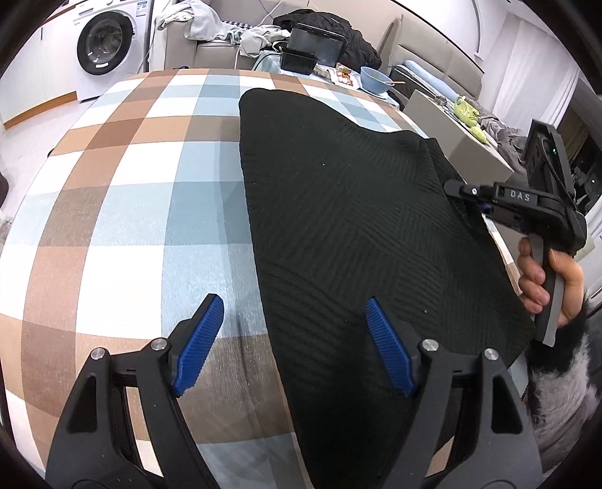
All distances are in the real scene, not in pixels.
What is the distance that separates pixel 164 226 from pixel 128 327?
0.085m

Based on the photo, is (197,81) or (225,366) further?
(197,81)

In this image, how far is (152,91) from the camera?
0.986 ft

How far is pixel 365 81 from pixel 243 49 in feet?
3.097

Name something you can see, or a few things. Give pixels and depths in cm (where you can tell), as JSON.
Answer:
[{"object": "black tray", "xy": [297, 60], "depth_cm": 88.0}, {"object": "side table", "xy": [271, 60], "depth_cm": 103.5}, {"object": "washing machine", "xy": [107, 41]}, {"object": "checked tablecloth", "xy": [124, 196], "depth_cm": 17.2}, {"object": "grey box", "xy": [444, 124], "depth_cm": 65.3}, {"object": "black ribbed knit garment", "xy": [346, 225], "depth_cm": 18.0}]

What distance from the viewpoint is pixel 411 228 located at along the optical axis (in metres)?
0.213

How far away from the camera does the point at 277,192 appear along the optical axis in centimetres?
17.4

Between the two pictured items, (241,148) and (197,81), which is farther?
(197,81)

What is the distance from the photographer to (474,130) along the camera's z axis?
0.633m

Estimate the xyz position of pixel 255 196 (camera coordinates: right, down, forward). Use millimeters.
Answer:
(-26, -31, 169)

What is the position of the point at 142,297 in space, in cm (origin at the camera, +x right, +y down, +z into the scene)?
(-10.2, 4.1, 13.2)

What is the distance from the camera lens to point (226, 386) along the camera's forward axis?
11.7cm

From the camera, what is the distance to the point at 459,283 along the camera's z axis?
0.639 feet

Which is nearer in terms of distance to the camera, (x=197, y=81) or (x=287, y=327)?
(x=287, y=327)

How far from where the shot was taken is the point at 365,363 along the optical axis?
0.404ft

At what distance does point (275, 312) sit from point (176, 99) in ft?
1.182

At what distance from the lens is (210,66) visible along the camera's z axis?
4.263ft

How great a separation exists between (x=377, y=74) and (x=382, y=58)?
5.427 feet
